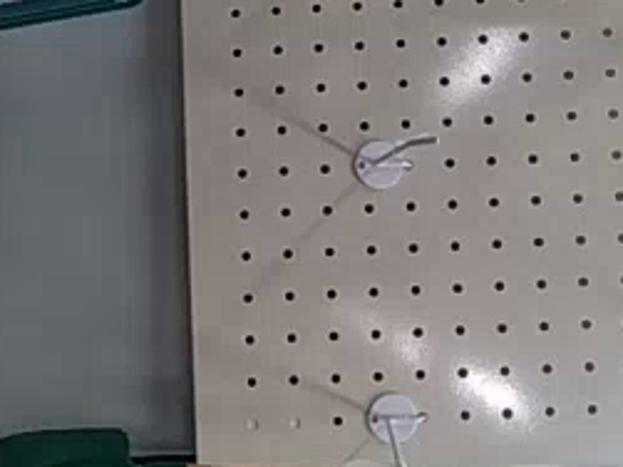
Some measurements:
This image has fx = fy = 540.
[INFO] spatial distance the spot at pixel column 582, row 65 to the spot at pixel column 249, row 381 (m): 0.320
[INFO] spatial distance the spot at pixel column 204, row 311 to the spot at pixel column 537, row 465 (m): 0.250
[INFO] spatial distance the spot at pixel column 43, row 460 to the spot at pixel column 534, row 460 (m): 0.314
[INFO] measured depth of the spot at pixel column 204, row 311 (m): 0.368
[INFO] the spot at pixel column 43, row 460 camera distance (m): 0.262
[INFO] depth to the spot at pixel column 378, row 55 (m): 0.387
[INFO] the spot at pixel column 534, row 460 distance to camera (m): 0.379
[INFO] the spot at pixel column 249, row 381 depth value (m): 0.370
